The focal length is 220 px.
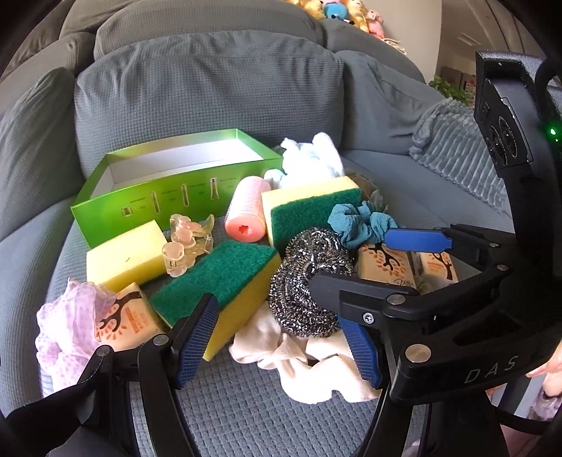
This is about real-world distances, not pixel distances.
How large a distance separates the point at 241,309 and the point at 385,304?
3.79 inches

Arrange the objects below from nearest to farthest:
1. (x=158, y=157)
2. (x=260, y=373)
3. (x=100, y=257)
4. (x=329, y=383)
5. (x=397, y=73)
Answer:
1. (x=329, y=383)
2. (x=260, y=373)
3. (x=100, y=257)
4. (x=158, y=157)
5. (x=397, y=73)

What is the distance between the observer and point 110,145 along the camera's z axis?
0.289m

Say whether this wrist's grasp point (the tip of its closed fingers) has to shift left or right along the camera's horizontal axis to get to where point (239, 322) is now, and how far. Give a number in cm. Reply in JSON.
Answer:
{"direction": "left", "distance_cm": 2.6}

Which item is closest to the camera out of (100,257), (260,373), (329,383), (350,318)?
(350,318)

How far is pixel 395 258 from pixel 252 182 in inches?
6.59

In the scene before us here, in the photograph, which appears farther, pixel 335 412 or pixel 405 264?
pixel 405 264

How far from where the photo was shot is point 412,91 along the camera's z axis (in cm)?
56.4

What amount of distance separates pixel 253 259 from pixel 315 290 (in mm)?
69

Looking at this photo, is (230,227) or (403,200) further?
(403,200)

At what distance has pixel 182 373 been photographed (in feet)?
0.206

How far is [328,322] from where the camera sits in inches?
4.82

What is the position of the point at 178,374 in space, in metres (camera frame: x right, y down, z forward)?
(-0.036, 0.048, 0.060)

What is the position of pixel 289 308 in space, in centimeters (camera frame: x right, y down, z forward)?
(0.6, 4.0, 12.3)

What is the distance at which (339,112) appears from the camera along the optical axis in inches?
19.79

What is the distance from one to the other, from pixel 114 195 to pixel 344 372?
265 mm

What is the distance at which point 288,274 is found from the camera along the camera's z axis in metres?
0.131

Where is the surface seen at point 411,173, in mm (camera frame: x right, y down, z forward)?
(402, -204, 549)

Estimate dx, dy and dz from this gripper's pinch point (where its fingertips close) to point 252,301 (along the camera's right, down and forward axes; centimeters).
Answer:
(-1.8, 0.7, 1.4)

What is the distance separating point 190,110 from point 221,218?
0.241 m

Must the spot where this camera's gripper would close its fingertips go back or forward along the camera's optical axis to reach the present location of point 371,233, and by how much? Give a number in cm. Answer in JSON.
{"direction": "forward", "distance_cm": 3.7}

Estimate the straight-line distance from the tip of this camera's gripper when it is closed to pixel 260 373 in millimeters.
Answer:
62

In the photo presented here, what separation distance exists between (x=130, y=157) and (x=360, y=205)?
0.401 m

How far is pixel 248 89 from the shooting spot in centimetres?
36.4

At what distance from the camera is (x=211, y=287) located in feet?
0.456

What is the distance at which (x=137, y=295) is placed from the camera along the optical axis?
14.1 cm
